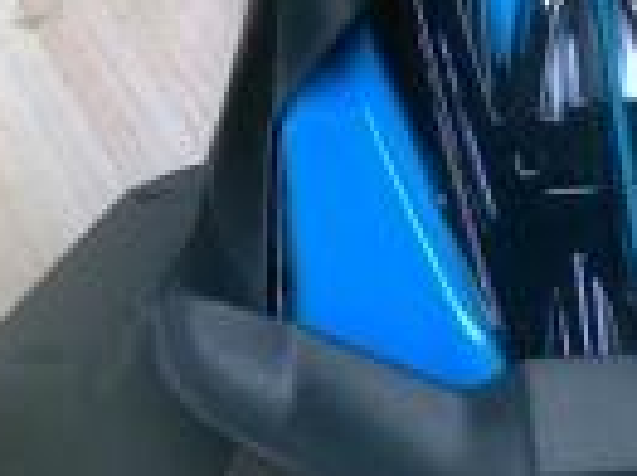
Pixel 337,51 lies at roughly 3.1 inches from the camera.
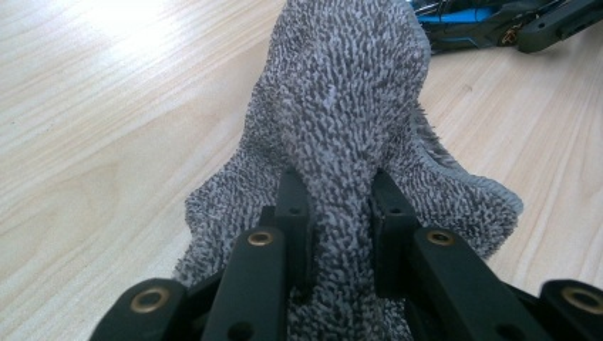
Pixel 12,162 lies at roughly 5.5 inches from the camera.
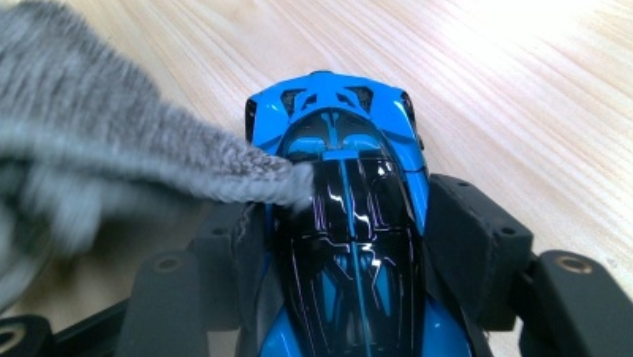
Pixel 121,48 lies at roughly 7.7 inches from the camera.
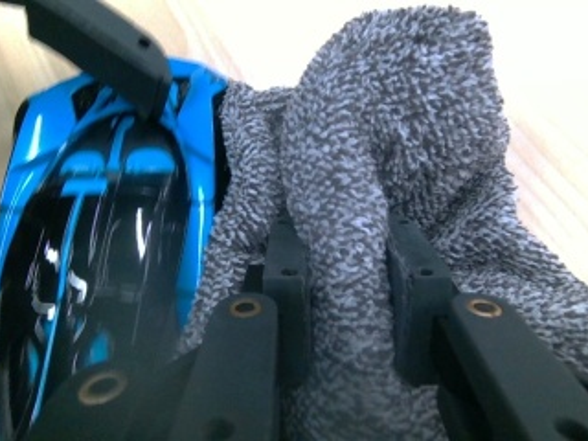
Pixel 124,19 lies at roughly 4.1 inches from the camera.
